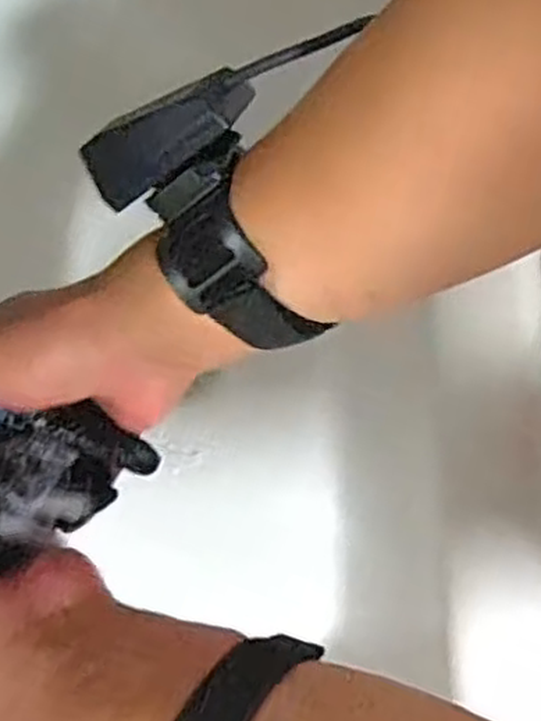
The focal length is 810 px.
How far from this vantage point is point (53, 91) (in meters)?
0.514

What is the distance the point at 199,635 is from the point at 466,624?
19.9cm

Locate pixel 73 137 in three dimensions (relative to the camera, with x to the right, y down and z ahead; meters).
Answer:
(-0.129, -0.149, 0.525)

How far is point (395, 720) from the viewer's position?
0.275m

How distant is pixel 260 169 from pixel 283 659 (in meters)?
0.175

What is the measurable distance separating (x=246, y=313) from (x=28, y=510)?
127 millimetres

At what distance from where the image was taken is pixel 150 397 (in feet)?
1.156

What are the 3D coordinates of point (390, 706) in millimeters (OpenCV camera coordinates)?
(40, 109, 280)

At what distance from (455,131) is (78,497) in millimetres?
222

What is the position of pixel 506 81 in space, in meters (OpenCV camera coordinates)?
(0.071, -0.084, 0.226)

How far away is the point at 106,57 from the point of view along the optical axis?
0.515 metres

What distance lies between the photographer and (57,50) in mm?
507

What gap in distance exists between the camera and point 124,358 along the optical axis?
33.7 cm

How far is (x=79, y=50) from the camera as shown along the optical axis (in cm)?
51.0

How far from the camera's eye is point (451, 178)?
0.812 ft

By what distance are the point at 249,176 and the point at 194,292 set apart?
0.156 feet

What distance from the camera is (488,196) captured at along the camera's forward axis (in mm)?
249
